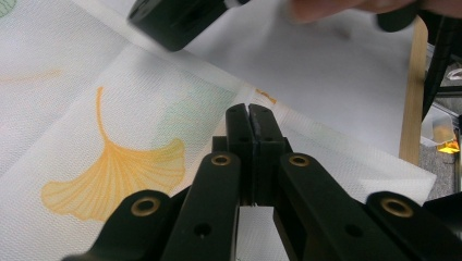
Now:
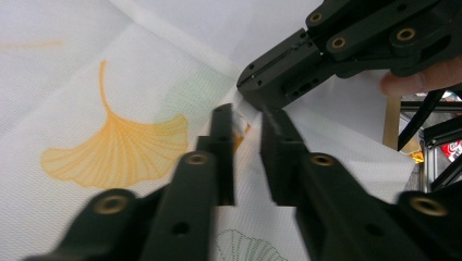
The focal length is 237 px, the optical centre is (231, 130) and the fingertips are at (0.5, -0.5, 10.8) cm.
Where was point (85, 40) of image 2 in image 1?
[82, 67]
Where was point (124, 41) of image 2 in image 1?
[121, 65]
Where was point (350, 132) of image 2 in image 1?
[361, 144]
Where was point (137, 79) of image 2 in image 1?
[134, 104]
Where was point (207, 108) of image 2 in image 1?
[205, 129]
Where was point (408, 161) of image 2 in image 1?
[427, 176]
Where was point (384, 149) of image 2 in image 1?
[401, 164]
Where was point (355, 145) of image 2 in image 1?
[369, 159]
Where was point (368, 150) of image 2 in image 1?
[383, 165]
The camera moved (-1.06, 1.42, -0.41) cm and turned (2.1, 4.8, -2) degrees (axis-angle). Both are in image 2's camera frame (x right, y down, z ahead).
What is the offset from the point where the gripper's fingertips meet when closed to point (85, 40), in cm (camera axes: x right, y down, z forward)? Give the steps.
Match in image 1: (82, 67)
Lens distortion: small
With the camera's turn undone = (82, 67) rotated by (-2.1, -4.8, 2) degrees = (57, 67)
Shift in x = 57 - 85 = -28 px
Pixels from centre = 57 - 231 = -174 px
Depth = (focal length × move right - pixels from centre × move ahead) / shift = (237 × (-1.06) - (-174) × (-0.41)) / (-28) = (-251.22 - 71.34) / (-28) = -322.56 / (-28) = 11.5 cm
Right of the camera = (x - centre x) × depth / focal length = (85 - 231) × 11.5 / 237 = -7.1 cm
Down from the camera = (y - centre y) × depth / focal length = (40 - 130) × 11.5 / 237 = -4.4 cm
From the fingertips = (right, down, depth) - fingertips = (-7.1, -4.4, 11.5) - (0.5, -0.5, 10.8) = (-7.6, -3.9, 0.7) cm
Between the fingers? no
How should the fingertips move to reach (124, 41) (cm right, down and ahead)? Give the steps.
Match in image 1: (121, 65)
Lens distortion: small
With the camera's turn undone = (121, 65) rotated by (-2.1, -4.8, 2) degrees = (99, 67)
Shift in y = 67 - 41 = 26 px
Pixels from centre = 67 - 130 = -63 px
Depth = (focal length × move down - pixels from centre × move ahead) / shift = (237 × 1.42 - (-63) × (-0.41)) / 26 = (336.54 - 25.83) / 26 = 310.71 / 26 = 12.0 cm
Right of the camera = (x - centre x) × depth / focal length = (124 - 231) × 12.0 / 237 = -5.4 cm
Down from the camera = (y - centre y) × depth / focal length = (41 - 130) × 12.0 / 237 = -4.5 cm
From the fingertips = (right, down, depth) - fingertips = (-5.4, -4.5, 12.0) - (0.5, -0.5, 10.8) = (-5.9, -4.0, 1.2) cm
Between the fingers? no
